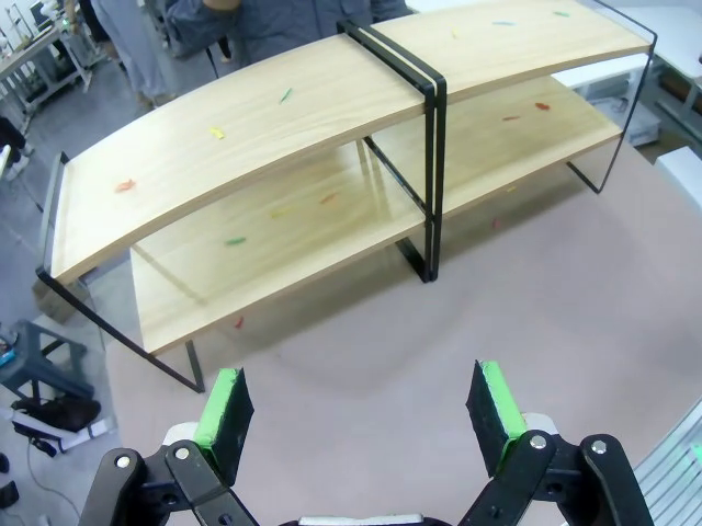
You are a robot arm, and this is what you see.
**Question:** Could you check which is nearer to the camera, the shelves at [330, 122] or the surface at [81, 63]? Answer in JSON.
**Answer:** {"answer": "shelves at [330, 122]"}

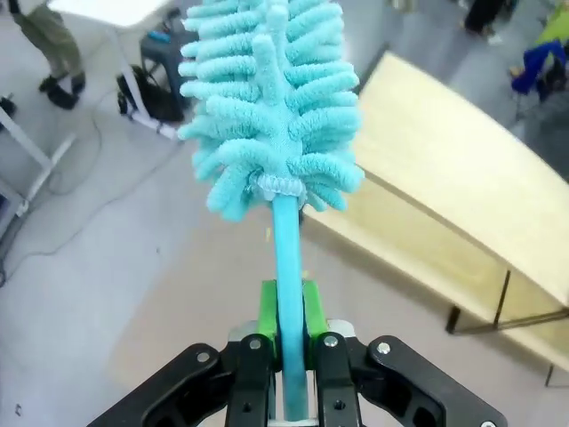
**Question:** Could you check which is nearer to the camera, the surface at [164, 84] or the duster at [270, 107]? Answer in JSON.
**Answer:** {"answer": "duster at [270, 107]"}

